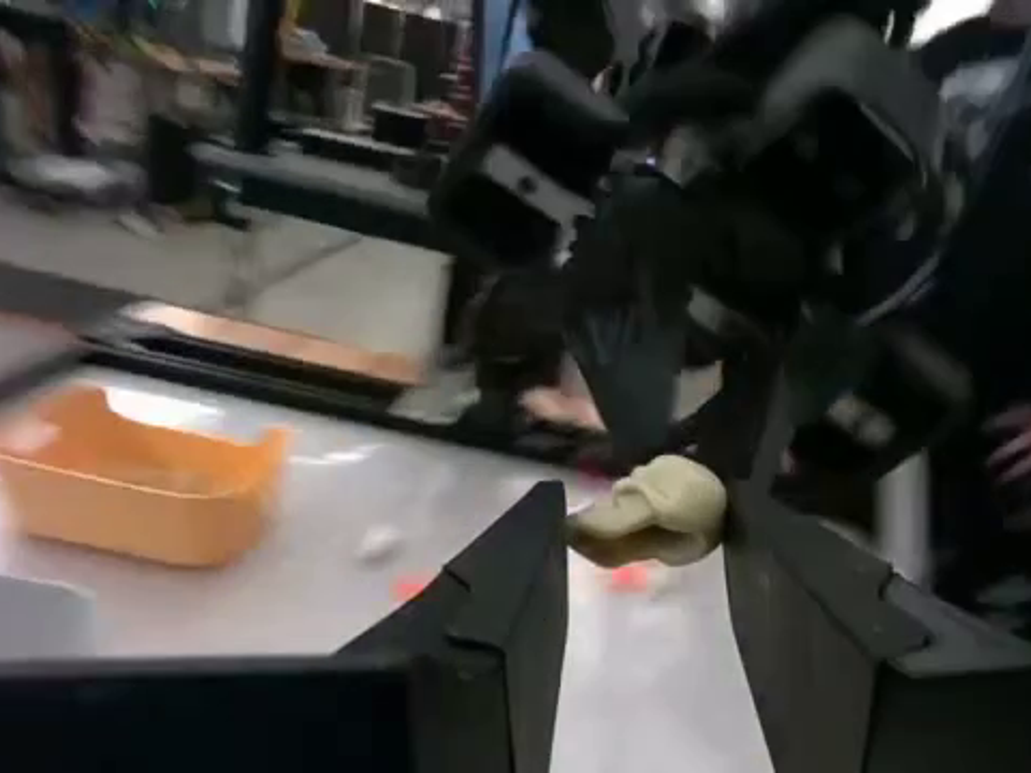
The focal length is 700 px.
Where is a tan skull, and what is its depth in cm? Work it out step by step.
Location: (656, 512)
Edge pixels: (645, 465), (648, 561)
Apparent size = √((648 - 645)² + (561 - 465)²) = 96 px
Physical size ≈ 1.5 cm
Distance = focal length · physical size / apparent size = 700 · 1.5 / 96 = 10.9 cm
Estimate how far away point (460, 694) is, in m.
0.04
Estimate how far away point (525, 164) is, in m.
0.20
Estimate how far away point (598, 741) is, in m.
0.37
